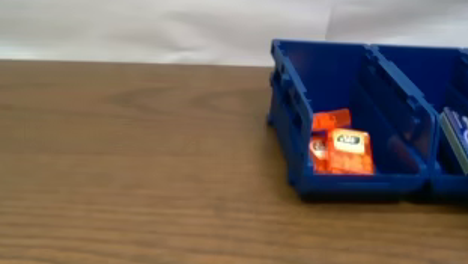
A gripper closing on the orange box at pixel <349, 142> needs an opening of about 3.5 cm.
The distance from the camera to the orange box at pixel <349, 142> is 41.4 cm.
